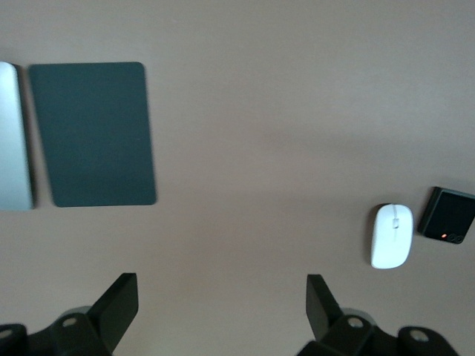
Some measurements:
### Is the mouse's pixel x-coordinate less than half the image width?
no

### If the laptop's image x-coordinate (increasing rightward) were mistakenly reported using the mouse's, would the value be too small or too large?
too large

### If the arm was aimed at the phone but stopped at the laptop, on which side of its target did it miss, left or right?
left

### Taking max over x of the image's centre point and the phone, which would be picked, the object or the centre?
the object

